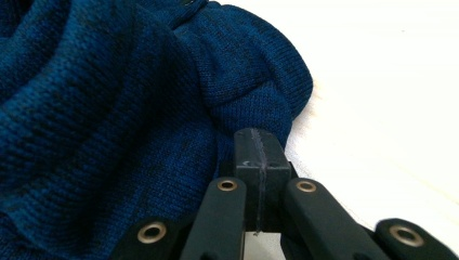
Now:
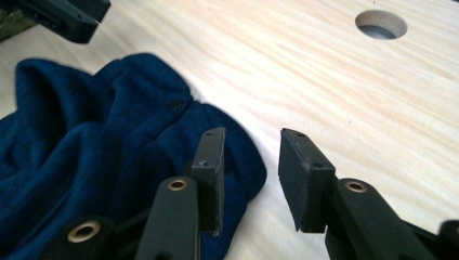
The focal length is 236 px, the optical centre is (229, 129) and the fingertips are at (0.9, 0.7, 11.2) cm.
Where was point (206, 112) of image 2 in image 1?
[228, 12]
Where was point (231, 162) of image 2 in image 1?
[269, 69]
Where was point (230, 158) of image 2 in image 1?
[266, 66]
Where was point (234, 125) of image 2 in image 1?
[266, 25]
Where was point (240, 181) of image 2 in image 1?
[283, 91]
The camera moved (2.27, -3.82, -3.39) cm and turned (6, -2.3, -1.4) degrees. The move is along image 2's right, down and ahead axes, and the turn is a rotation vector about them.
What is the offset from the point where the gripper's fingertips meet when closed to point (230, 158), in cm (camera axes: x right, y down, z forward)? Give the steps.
Same point in image 1: (266, 66)
Lens distortion: small
Without the rotation = (266, 66) rotated by (-6, 2.3, 1.4) degrees = (276, 93)
Shift in y = 93 − 158 = -65 px
Pixels from centre = 93 − 129 = -36 px
Depth = (focal length × move down − pixels from centre × move ahead) / shift = (236 × (-3.82) − (-36) × (-3.39)) / (-65) = (-901.52 − 122.04) / (-65) = -1023.56 / (-65) = 15.7 cm
Right of the camera = (x − centre x) × depth / focal length = (230 − 229) × 15.7 / 236 = 0.1 cm
Down from the camera = (y − centre y) × depth / focal length = (158 − 129) × 15.7 / 236 = 1.9 cm
Offset = (right, down, depth) − fingertips = (0.1, 1.9, 15.7) − (0.9, 0.7, 11.2) = (-0.8, 1.2, 4.5) cm
Between the fingers? no
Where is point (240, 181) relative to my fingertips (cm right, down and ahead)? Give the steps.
Same point in image 1: (283, 91)
Lens distortion: small
Without the rotation = (283, 91) rotated by (-6, 2.3, 1.4) degrees = (293, 117)
Shift in y = 117 − 181 = -64 px
Pixels from centre = 117 − 129 = -12 px
Depth = (focal length × move down − pixels from centre × move ahead) / shift = (236 × (-3.82) − (-12) × (-3.39)) / (-64) = (-901.52 − 40.68) / (-64) = -942.2 / (-64) = 14.7 cm
Right of the camera = (x − centre x) × depth / focal length = (240 − 229) × 14.7 / 236 = 0.7 cm
Down from the camera = (y − centre y) × depth / focal length = (181 − 129) × 14.7 / 236 = 3.2 cm
Offset = (right, down, depth) − fingertips = (0.7, 3.2, 14.7) − (0.9, 0.7, 11.2) = (-0.2, 2.5, 3.5) cm
Between the fingers? no
